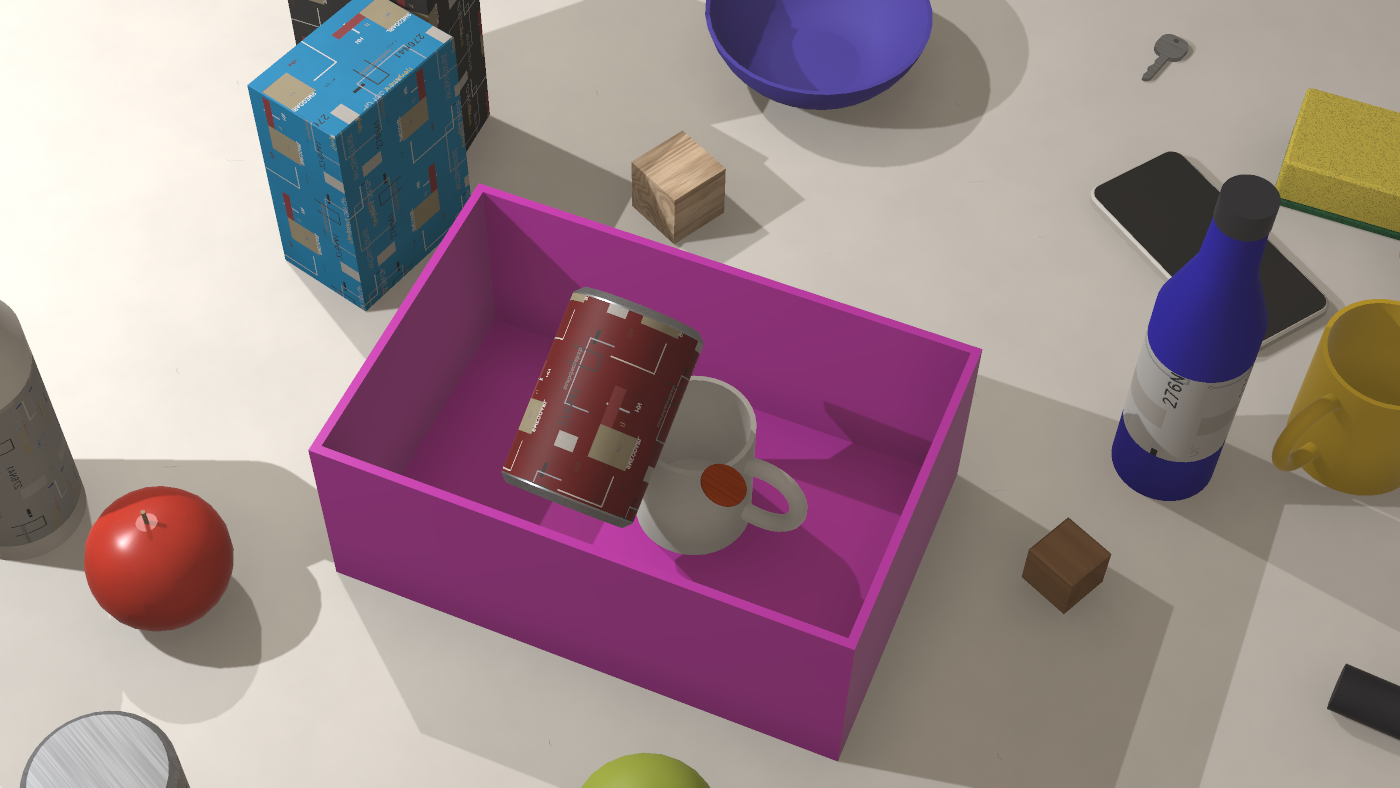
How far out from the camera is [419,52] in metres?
1.23

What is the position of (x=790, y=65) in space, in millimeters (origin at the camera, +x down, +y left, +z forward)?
(-220, -61, 1435)

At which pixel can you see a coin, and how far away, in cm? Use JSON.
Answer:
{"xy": [723, 485], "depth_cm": 113.6}

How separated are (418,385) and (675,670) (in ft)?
0.74

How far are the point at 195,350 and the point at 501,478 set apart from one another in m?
0.21

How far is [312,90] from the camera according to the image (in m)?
1.21

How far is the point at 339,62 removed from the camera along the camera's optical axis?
1.22 m

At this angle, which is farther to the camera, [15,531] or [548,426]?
[15,531]

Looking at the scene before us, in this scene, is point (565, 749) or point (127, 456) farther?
point (127, 456)

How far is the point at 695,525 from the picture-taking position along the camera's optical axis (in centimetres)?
118.3

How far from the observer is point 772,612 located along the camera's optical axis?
1052mm

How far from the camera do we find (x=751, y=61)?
1432mm

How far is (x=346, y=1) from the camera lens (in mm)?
1275

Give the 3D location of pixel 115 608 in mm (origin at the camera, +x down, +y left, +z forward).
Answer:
(114, 310, 1137)

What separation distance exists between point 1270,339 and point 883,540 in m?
0.28

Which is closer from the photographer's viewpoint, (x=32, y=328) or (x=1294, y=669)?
(x=1294, y=669)

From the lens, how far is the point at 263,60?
1436mm

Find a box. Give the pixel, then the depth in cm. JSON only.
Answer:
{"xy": [363, 147], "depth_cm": 121.4}

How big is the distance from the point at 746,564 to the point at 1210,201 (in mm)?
403
